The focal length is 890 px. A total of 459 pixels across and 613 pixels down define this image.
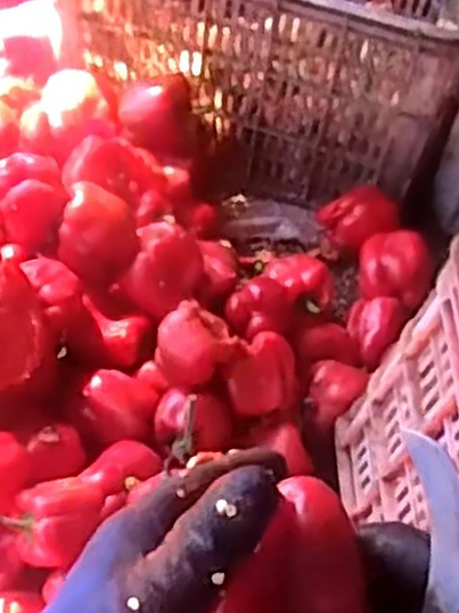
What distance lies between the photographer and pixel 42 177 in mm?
916

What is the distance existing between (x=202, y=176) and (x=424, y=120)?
30.3cm

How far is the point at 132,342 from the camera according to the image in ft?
2.999

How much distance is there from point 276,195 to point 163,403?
0.468 metres

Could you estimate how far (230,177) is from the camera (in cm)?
124.1

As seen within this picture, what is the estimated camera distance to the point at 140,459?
32.32 inches

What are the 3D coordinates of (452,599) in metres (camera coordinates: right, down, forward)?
(0.087, 0.115, 0.342)

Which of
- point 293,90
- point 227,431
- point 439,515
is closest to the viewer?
point 439,515

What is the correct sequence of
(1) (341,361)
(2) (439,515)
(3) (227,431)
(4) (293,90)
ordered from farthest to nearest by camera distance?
(4) (293,90) → (1) (341,361) → (3) (227,431) → (2) (439,515)

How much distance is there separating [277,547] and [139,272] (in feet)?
2.015

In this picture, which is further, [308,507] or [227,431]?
[227,431]

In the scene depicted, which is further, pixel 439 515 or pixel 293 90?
pixel 293 90

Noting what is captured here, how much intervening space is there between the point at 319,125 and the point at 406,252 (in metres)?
0.210

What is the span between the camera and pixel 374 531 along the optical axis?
368 millimetres

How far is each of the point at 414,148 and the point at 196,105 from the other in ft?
0.932

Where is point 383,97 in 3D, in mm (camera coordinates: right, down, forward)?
(180, -244, 1100)

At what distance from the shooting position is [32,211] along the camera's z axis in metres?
0.910

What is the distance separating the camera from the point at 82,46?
47.96 inches

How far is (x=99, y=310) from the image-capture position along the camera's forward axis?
92.1 centimetres

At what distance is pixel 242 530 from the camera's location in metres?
0.308

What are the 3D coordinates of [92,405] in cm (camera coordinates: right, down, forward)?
(-13.5, 9.7, 86.5)

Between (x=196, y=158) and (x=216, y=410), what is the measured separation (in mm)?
471

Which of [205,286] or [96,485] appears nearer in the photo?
[96,485]
